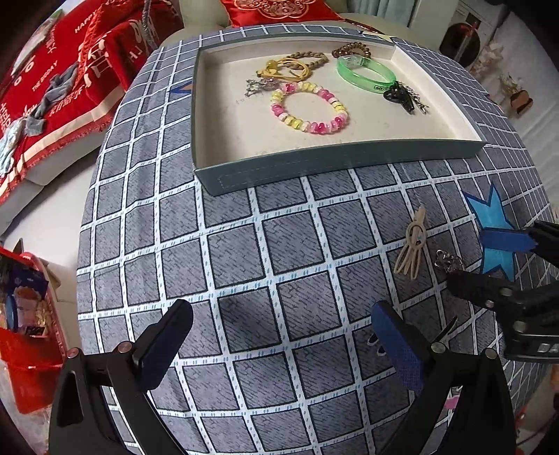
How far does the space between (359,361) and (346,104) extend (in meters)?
0.222

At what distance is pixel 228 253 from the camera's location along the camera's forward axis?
5.53 inches

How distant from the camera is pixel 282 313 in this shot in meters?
0.130

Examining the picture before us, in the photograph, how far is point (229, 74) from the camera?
7.64 inches

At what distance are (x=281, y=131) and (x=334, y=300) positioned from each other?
13.8cm

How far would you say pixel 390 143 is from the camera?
12.9 cm

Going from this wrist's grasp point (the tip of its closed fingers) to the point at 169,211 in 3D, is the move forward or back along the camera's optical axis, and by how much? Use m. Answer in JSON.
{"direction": "forward", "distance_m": 0.020}

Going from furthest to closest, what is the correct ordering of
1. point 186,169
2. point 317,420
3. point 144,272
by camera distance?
point 186,169 → point 144,272 → point 317,420

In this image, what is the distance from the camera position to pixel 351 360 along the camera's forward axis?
0.395 ft

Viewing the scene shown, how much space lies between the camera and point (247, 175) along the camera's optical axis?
0.136 metres

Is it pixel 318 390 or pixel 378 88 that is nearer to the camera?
pixel 318 390

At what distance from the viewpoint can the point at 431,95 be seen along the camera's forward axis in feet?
0.626

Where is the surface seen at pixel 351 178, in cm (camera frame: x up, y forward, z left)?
(4.7, 15.7, -5.4)

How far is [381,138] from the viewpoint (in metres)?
0.166

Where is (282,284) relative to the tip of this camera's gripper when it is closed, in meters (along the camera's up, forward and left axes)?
(0.006, 0.004, 0.000)

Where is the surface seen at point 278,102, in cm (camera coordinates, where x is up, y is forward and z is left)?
(12.4, 16.7, 0.3)

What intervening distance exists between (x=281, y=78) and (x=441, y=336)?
0.914 ft

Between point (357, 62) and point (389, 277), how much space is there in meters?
0.263

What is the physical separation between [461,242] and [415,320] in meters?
0.087

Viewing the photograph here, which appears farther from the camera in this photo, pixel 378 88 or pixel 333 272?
pixel 378 88

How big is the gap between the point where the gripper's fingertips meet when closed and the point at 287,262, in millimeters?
22

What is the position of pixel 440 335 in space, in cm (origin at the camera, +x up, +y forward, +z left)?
(-7.5, 12.2, -12.3)

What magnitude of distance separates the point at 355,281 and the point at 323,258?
27 millimetres

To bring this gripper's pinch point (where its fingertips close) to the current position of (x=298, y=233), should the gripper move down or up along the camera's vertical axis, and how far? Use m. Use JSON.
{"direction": "up", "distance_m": 0.039}

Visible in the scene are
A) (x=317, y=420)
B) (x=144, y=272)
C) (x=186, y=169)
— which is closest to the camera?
(x=317, y=420)

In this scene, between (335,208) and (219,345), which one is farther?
(335,208)

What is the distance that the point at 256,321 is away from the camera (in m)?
0.128
